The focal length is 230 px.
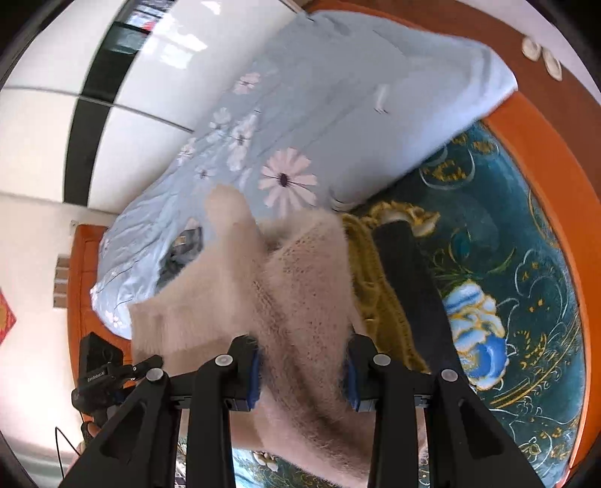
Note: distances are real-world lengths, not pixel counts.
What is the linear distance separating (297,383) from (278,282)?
0.045 metres

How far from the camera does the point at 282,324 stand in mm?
93

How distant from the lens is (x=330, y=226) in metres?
0.109

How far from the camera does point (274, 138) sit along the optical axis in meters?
0.428

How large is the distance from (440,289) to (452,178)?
0.564ft

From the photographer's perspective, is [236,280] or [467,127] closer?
[236,280]

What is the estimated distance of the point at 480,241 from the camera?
25.6 cm

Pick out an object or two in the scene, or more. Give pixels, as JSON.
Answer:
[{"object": "teal flowered bedsheet", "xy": [526, 263]}]

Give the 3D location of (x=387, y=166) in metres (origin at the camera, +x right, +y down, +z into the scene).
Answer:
(0.133, -0.133, 0.310)

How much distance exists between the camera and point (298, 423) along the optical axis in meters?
0.081

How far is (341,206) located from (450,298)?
21.6cm

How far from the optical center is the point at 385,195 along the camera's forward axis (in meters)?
0.344

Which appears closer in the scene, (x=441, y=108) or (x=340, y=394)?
(x=340, y=394)

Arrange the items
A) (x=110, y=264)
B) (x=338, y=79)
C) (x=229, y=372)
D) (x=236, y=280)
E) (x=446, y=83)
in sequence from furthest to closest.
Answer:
(x=110, y=264)
(x=338, y=79)
(x=446, y=83)
(x=236, y=280)
(x=229, y=372)

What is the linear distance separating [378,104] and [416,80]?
78 millimetres

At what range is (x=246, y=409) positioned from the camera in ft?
0.211

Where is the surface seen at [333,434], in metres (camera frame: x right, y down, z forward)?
(0.015, 0.080, 0.079)

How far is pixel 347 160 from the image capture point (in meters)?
0.324
